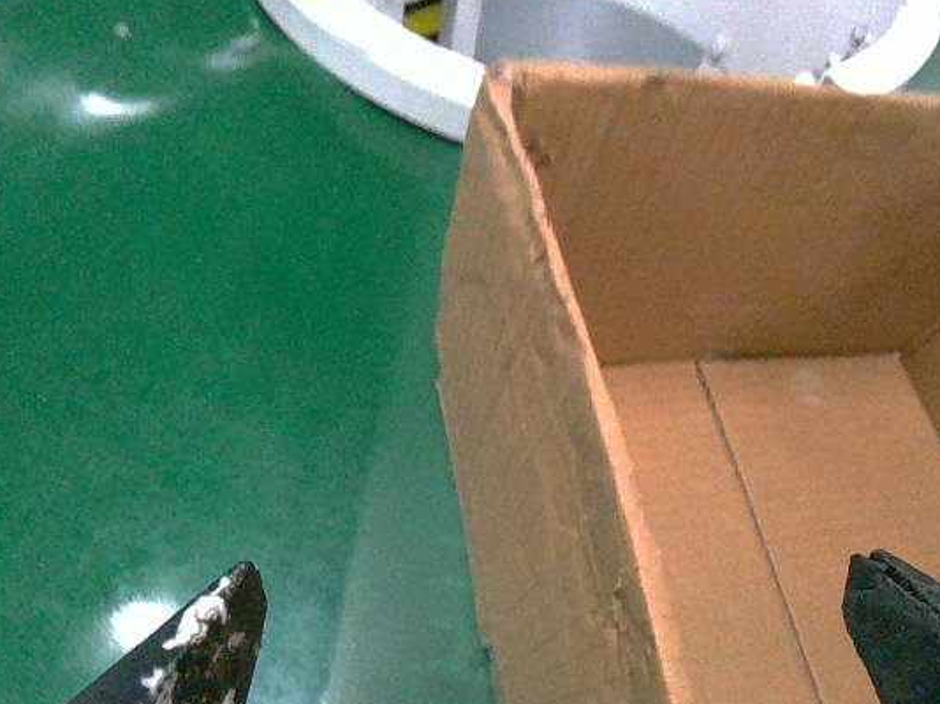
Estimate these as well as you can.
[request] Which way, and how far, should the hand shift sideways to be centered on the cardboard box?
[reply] 12.0 centimetres right
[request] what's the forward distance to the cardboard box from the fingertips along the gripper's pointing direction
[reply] 27.9 centimetres
